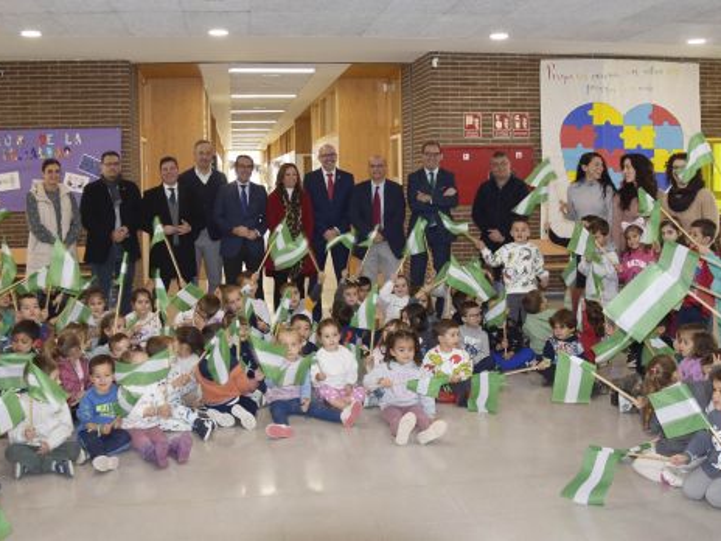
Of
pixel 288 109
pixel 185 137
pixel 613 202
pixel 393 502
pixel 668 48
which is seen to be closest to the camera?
pixel 393 502

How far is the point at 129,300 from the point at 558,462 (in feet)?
15.3

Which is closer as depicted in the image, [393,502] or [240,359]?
[393,502]

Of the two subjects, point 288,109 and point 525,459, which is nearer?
point 525,459

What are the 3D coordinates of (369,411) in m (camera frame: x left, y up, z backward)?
(-0.05, -0.89, -5.50)

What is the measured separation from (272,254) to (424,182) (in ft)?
5.38

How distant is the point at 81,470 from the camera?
14.5ft

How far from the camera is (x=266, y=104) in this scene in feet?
58.9

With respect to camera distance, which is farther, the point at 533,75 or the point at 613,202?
the point at 533,75

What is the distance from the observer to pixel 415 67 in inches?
448

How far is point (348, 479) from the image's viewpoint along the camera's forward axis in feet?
13.8

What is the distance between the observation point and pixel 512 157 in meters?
11.1

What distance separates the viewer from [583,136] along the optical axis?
11.3 metres

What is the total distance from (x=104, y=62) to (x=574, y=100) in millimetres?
5966

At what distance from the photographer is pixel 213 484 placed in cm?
417

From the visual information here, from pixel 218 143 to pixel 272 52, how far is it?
15.1m

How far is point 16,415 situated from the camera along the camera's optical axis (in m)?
3.67

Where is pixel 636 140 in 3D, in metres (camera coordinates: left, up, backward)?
(-3.60, 1.69, -11.40)

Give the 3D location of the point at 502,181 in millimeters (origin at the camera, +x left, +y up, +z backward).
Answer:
(-1272, 800, -7798)

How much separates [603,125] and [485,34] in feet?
9.29

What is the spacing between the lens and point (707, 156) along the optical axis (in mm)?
6026

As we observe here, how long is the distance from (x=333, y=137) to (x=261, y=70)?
80.4 inches

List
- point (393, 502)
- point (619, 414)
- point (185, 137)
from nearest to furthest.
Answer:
1. point (393, 502)
2. point (619, 414)
3. point (185, 137)
